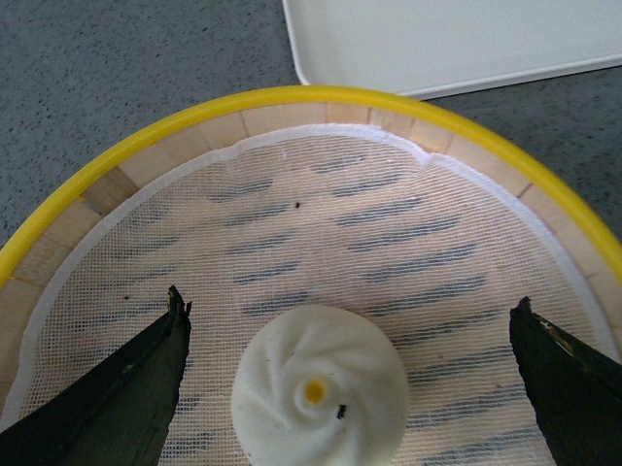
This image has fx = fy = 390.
From the viewpoint of this photo, the point at (x=90, y=304) is 15.3cm away.
Relative to the camera, the point at (x=298, y=48) sits at a depth of 23.4cm.
Measured from the camera, the point at (x=271, y=353) is 11.9cm away.
